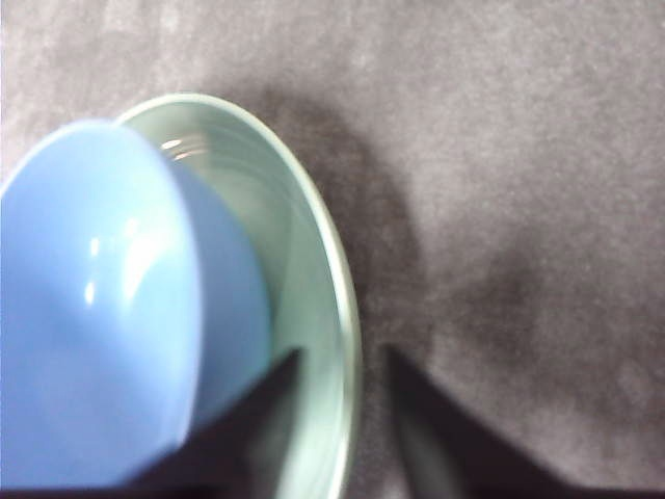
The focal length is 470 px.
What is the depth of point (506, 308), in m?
0.128
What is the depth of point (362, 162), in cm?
16.1
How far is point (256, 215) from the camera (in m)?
0.179
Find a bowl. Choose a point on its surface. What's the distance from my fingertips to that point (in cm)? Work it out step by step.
Where the fingertips would meet: at (344, 360), depth ≈ 12.3 cm
Bowl: at (204, 132), depth ≈ 18.6 cm
Forward = object depth - fingertip depth = 18.6 - 12.3 = 6.3 cm
Right of the fingertips ≈ -5.5 cm
Down from the fingertips ≈ -7.5 cm
Straight-line distance = √(forward² + right² + down²) = √(6.3² + (-5.5)² + (-7.5)²) = 11.2 cm
